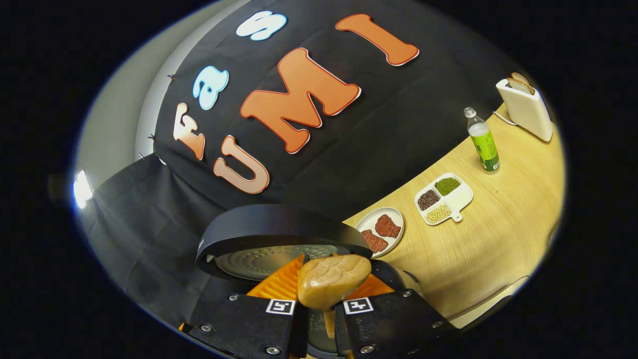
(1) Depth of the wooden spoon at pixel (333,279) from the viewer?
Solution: 7.4 centimeters or so.
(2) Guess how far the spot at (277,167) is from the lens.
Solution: Around 66.2 centimeters.
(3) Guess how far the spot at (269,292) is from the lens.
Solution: The depth is 7.8 centimeters.
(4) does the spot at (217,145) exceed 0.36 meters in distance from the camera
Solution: yes
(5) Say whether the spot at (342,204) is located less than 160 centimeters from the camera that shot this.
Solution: yes
